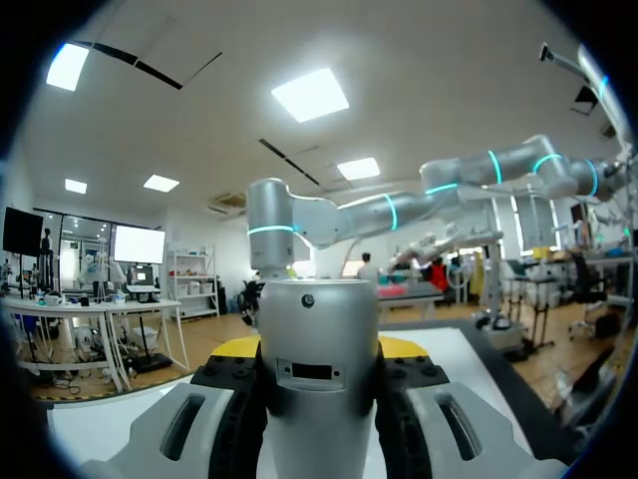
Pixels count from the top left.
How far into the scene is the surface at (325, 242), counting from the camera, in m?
0.515m

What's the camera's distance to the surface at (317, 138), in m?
2.468m

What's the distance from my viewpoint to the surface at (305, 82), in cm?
144.3cm

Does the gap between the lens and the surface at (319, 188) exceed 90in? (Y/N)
Y

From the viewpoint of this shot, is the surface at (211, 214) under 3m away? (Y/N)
N

